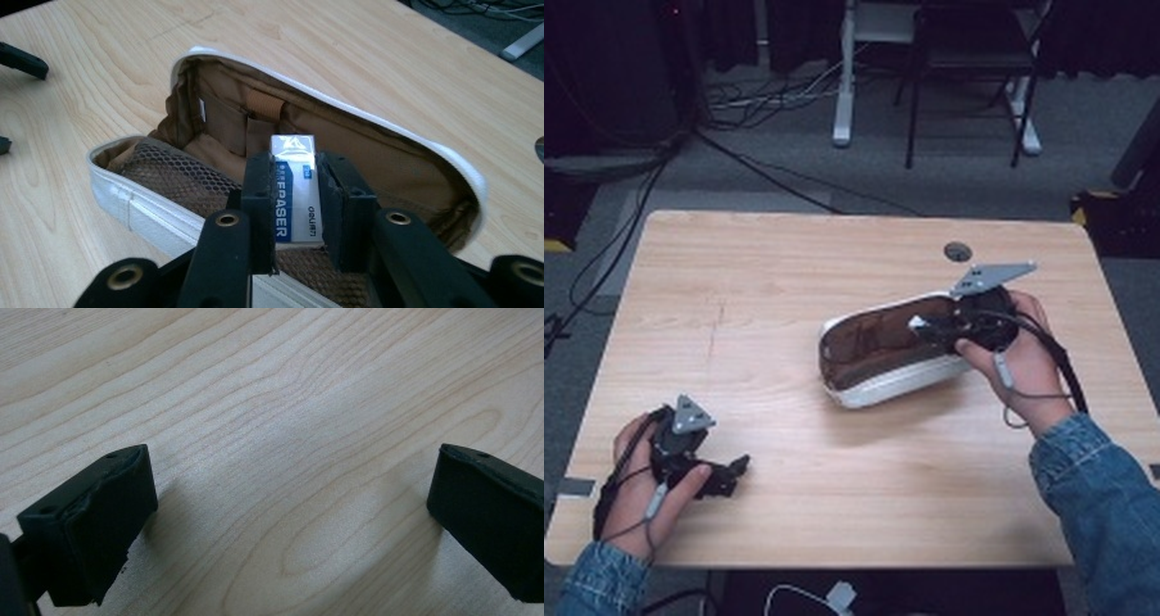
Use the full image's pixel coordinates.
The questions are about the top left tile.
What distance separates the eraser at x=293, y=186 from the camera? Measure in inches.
3.9 inches

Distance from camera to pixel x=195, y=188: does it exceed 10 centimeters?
yes

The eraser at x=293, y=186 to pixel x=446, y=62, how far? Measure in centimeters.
32.4 centimeters

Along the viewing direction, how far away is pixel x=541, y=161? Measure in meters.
0.258 meters

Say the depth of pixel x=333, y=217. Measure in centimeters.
8.2 centimeters

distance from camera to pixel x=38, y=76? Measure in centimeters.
29.4 centimeters

